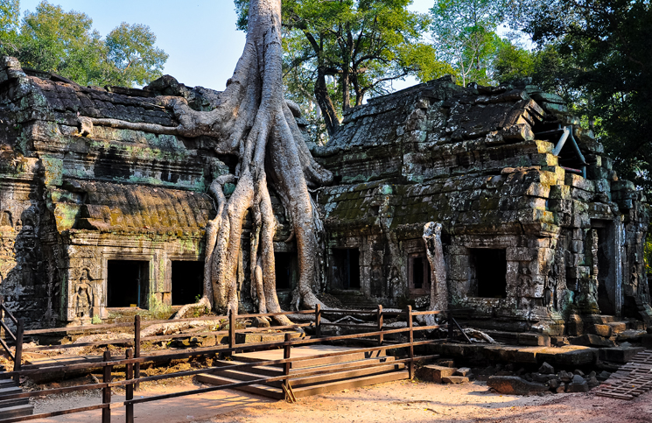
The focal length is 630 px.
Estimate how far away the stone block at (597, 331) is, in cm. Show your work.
Edge pixels: (586, 328), (611, 333)
Real span: about 40.3 cm
Span in pixels = sqrt((611 - 586)^2 + (333 - 328)^2) = 25 px
Distance = focal length * real span / span in pixels = 630 * 40.3 / 25 = 1015.6 cm
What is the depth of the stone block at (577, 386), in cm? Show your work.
Edge pixels: (566, 388), (588, 385)
Real span: about 27.3 cm
Span in pixels = sqrt((588 - 566)^2 + (388 - 385)^2) = 22 px
Distance = focal length * real span / span in pixels = 630 * 27.3 / 22 = 781.8 cm
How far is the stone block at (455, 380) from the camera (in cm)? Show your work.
Edge pixels: (441, 379), (469, 379)
Real span: about 37.8 cm
Span in pixels = 469 - 441 = 28 px
Distance = focal length * real span / span in pixels = 630 * 37.8 / 28 = 850.5 cm
